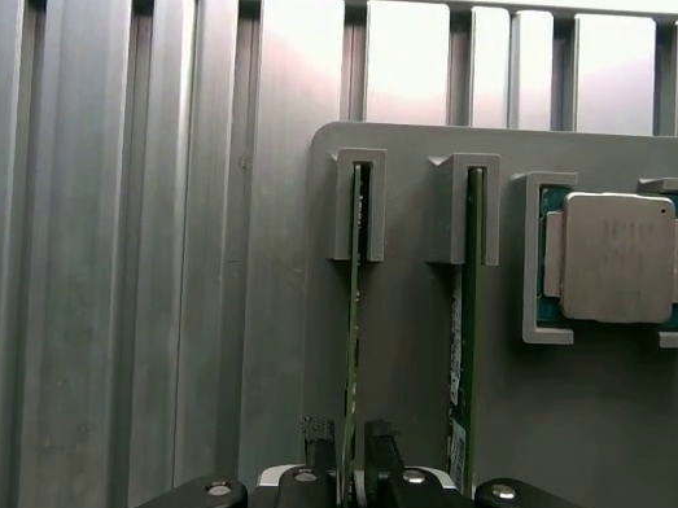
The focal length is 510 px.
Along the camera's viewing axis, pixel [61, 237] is 18.2 centimetres out.
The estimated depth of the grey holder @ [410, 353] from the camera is 18.2 centimetres.
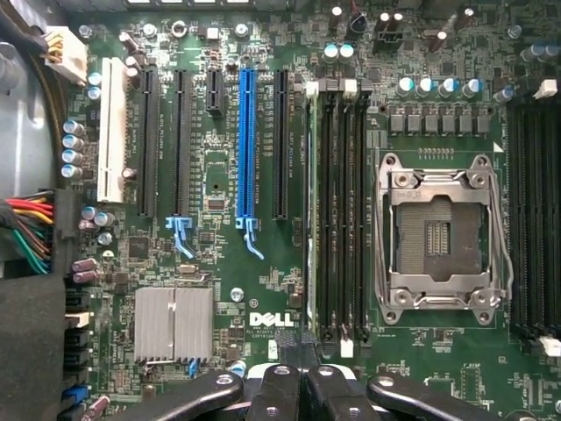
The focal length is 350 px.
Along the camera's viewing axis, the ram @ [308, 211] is 20.1 centimetres out.
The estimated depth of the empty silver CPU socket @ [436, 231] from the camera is 21.0 centimetres.
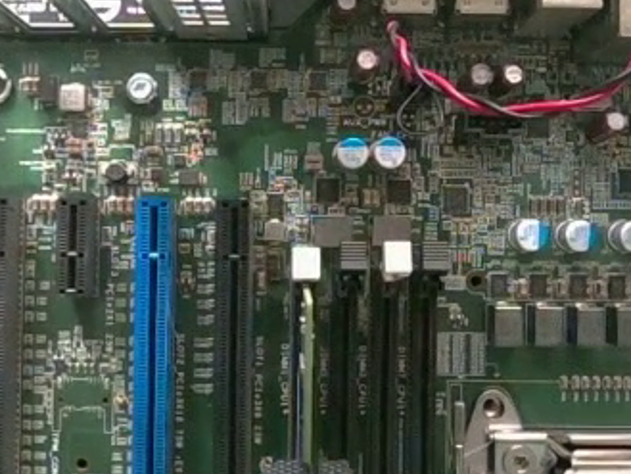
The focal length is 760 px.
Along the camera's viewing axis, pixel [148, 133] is 20.0 centimetres out.
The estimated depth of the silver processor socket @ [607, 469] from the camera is 19.9 centimetres.
